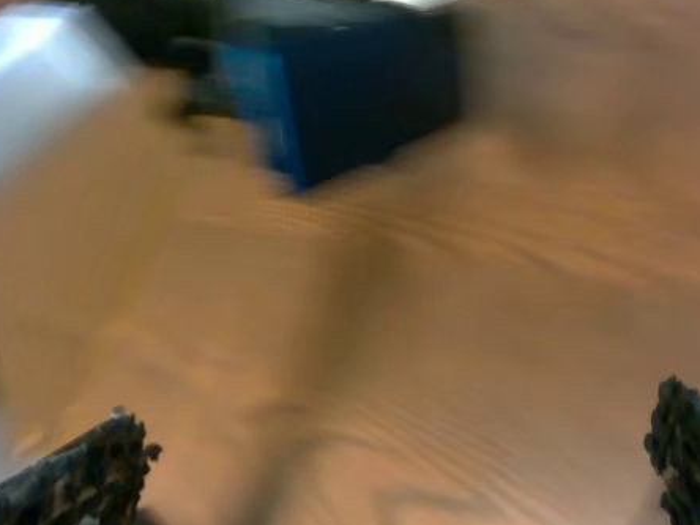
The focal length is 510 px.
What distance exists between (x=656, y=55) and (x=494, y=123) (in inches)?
5.85

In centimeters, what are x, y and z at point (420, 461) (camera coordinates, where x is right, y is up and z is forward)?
(5.7, -16.0, 41.0)

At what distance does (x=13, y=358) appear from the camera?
90.2 cm

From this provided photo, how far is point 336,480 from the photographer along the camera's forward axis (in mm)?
461

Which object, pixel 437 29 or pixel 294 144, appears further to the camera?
pixel 437 29

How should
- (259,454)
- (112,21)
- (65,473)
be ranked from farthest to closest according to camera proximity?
(259,454), (112,21), (65,473)

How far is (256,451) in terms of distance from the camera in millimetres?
552

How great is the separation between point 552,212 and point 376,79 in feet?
0.752

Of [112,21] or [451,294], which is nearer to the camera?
[112,21]

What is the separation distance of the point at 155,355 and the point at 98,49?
0.583 meters

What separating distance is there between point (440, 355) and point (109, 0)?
1.130ft

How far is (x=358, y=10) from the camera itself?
243 mm

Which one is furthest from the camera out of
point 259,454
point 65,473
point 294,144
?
point 259,454

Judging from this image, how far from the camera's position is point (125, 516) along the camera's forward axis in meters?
0.092

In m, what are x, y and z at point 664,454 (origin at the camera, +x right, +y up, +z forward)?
(0.056, -0.034, 0.087)

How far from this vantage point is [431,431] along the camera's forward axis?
1.357 ft

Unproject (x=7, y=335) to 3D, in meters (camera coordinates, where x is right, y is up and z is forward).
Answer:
(-0.580, -0.123, 0.892)

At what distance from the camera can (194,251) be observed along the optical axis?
33.21 inches

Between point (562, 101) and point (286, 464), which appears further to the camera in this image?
point (286, 464)

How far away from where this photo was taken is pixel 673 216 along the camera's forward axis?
34.6 centimetres

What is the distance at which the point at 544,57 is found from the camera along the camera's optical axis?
19.23 inches

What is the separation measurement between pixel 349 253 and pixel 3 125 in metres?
0.348

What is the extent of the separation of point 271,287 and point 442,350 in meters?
0.282
